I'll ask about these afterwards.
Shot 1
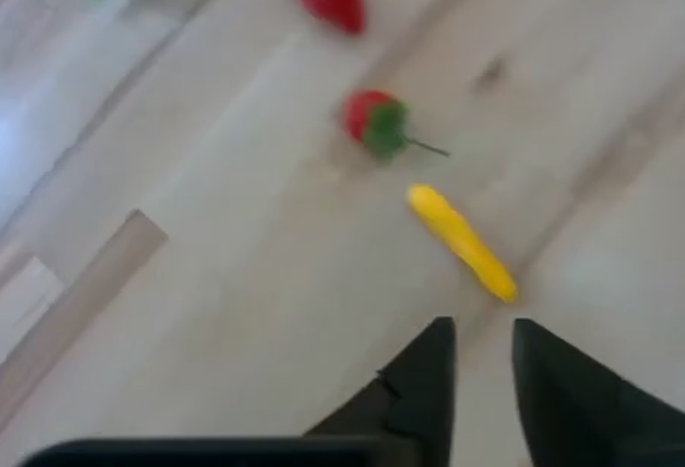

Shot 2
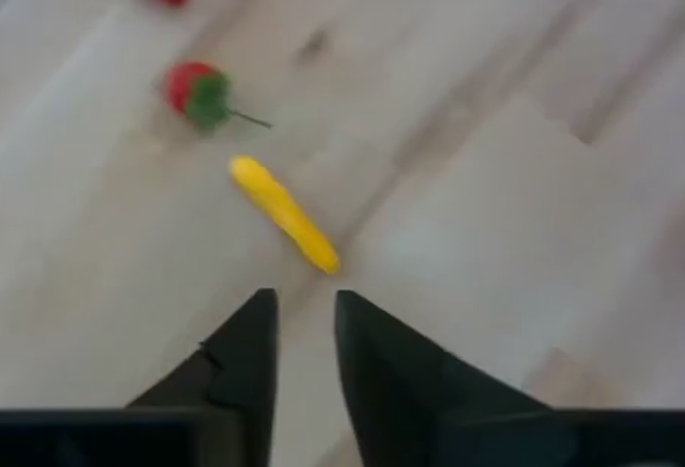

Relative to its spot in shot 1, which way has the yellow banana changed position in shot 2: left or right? left
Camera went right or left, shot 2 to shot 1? left
